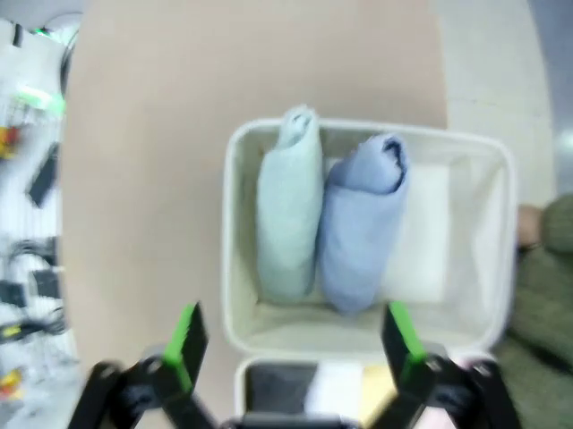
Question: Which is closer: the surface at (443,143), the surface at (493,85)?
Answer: The surface at (443,143)

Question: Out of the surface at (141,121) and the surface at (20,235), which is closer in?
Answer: The surface at (141,121)

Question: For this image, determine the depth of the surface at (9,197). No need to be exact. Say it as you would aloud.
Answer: Fifty-nine centimetres

